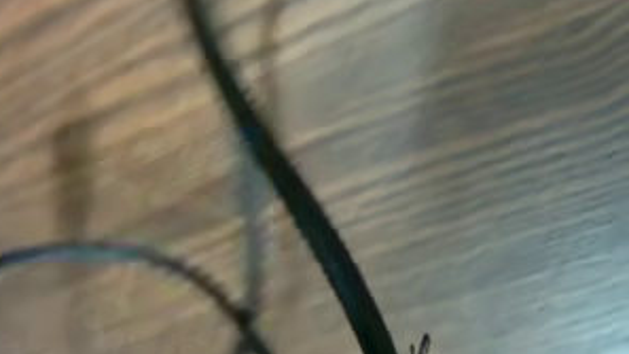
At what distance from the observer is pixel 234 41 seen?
0.190 m

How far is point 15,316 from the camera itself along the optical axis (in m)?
0.249

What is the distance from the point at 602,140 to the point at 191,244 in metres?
0.124

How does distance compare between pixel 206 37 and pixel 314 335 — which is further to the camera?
pixel 314 335

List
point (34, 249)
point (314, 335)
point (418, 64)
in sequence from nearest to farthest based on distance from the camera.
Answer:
1. point (418, 64)
2. point (314, 335)
3. point (34, 249)

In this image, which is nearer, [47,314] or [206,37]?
[206,37]

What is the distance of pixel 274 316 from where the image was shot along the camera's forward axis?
217 millimetres

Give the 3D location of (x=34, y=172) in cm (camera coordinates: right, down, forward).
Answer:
(-8.6, -0.1, 22.5)

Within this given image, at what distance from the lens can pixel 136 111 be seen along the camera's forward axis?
0.678 feet

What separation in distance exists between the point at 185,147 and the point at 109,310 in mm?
67

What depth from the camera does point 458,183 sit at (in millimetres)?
184

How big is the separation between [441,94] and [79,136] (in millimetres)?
110

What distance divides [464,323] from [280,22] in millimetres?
100

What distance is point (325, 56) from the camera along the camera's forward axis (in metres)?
0.184

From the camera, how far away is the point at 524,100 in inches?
6.73

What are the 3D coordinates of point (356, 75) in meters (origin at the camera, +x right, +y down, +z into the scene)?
(0.012, -0.027, 0.182)

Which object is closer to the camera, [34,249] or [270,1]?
[270,1]

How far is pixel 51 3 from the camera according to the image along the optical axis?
0.203 m

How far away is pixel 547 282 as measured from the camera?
18.5cm

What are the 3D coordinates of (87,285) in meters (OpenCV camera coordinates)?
(-0.072, 0.035, 0.234)

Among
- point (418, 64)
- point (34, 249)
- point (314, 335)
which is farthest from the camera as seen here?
point (34, 249)

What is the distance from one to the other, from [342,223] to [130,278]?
75 millimetres

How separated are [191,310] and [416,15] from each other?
118mm
